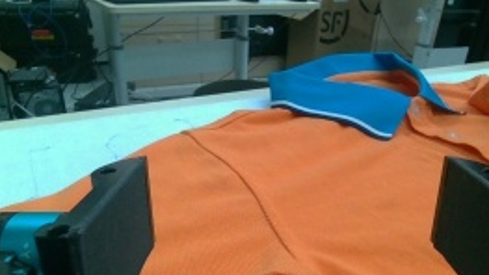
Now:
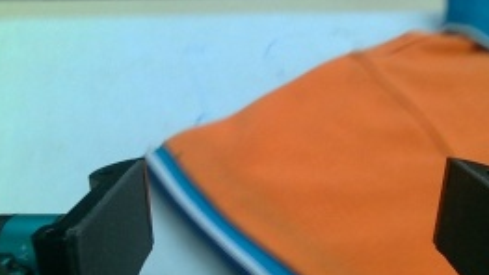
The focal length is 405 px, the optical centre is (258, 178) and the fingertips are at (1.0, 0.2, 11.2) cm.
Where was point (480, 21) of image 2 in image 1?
[292, 95]
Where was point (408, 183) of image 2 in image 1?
[212, 218]
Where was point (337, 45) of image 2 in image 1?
[172, 130]
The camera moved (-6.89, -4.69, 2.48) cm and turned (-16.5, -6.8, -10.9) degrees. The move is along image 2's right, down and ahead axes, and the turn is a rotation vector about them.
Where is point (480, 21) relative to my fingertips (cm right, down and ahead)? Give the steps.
Same point in image 1: (292, 95)
Lens distortion: small
Without the rotation = (292, 95) rotated by (16.5, 6.8, 10.9) degrees = (377, -26)
Shift in x = 377 − 480 = -103 px
Pixels from centre = 377 − 258 = 119 px
Depth = (focal length × move right − pixels from centre × move ahead) ÷ shift = (405 × (-6.89) − 119 × 2.48) ÷ (-103) = (-2790.45 − 295.12) ÷ (-103) = -3085.57 ÷ (-103) = 30.0 cm
Right of the camera ≈ 16.7 cm
Down from the camera ≈ -11.7 cm
From the fingertips = (right, down, depth) − fingertips = (16.7, -11.7, 30.0) − (1.0, 0.2, 11.2) = (15.7, -11.9, 18.8) cm
Would closing now pinch that exact spot? no
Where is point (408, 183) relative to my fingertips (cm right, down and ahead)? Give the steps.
Same point in image 1: (212, 218)
Lens distortion: small
Without the rotation = (212, 218) rotated by (16.5, 6.8, 10.9) degrees = (264, 96)
Shift in x = 264 − 408 = -144 px
Pixels from centre = 264 − 258 = 6 px
Depth = (focal length × move right − pixels from centre × move ahead) ÷ shift = (405 × (-6.89) − 6 × 2.48) ÷ (-144) = (-2790.45 − 14.88) ÷ (-144) = -2805.33 ÷ (-144) = 19.5 cm
Right of the camera = (x − centre x) × depth ÷ focal length = (408 − 258) × 19.5 ÷ 405 = 7.2 cm
Down from the camera = (y − centre y) × depth ÷ focal length = (183 − 178) × 19.5 ÷ 405 = 0.2 cm
From the fingertips = (right, down, depth) − fingertips = (7.2, 0.2, 19.5) − (1.0, 0.2, 11.2) = (6.2, 0.0, 8.3) cm
Would closing now pinch that exact spot? no
